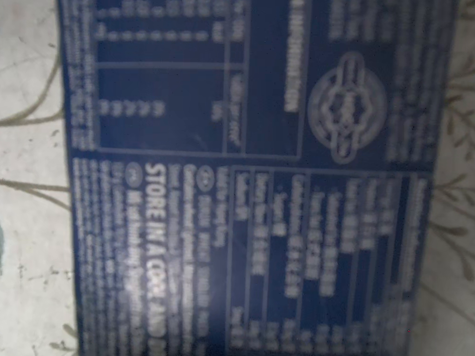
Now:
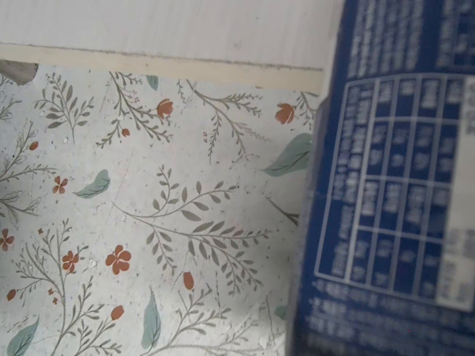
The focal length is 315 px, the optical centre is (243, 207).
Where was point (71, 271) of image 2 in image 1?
out of view
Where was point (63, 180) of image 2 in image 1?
out of view
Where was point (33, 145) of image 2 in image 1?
out of view
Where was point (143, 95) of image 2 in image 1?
out of view
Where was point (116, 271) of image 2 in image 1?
out of view
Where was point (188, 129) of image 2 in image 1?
out of view
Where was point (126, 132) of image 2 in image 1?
out of view
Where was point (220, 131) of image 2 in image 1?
out of view
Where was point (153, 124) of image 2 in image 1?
out of view
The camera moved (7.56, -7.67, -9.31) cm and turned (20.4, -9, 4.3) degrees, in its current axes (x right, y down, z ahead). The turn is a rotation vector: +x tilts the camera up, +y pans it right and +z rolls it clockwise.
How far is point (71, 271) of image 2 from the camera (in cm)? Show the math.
Same point in image 1: out of view, so can't triangulate
Estimated depth ≈ 20.1 cm
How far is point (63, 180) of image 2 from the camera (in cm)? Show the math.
Same point in image 1: out of view, so can't triangulate
Estimated depth ≈ 21.4 cm
